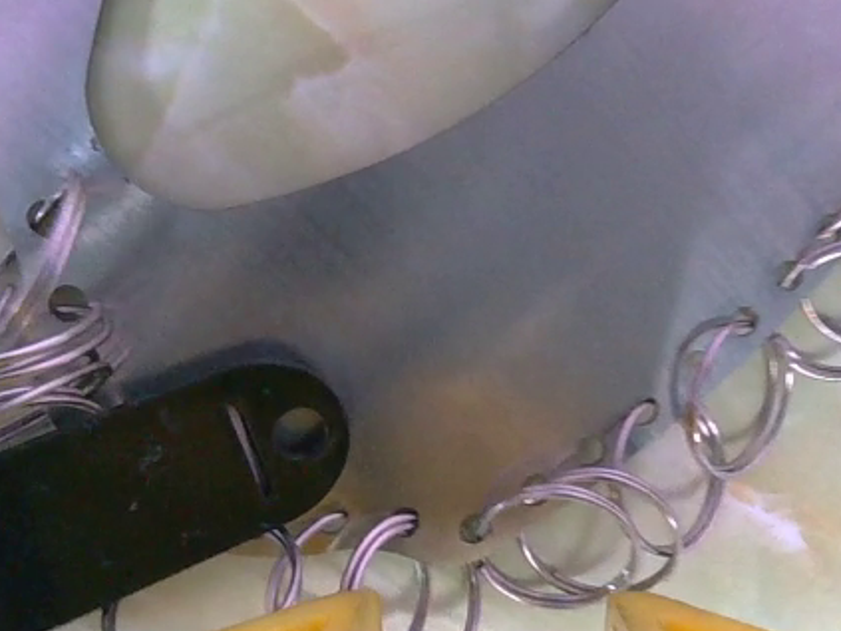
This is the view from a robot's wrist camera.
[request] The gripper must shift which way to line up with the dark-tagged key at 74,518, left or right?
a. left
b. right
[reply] a
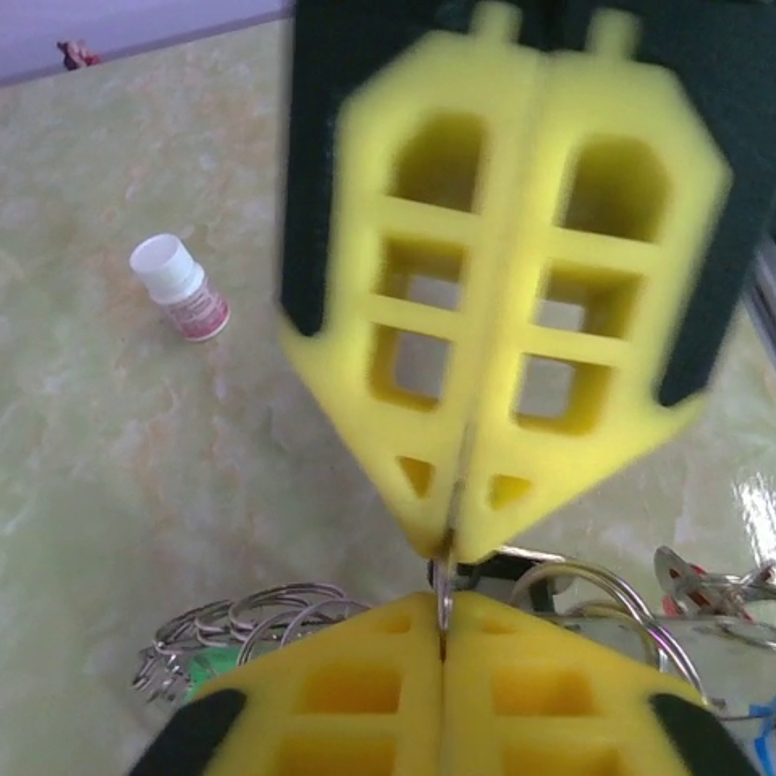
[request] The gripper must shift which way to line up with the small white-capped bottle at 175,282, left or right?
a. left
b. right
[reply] a
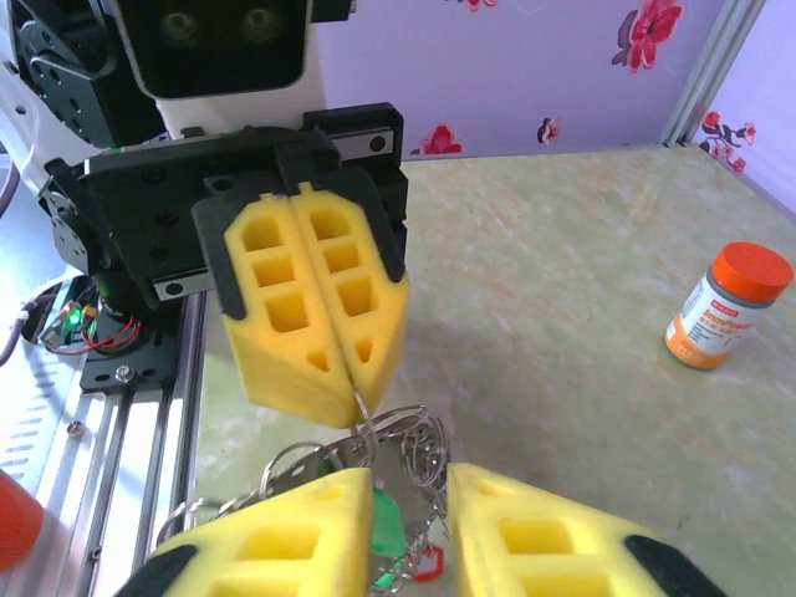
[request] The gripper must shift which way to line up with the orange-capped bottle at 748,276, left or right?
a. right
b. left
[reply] a
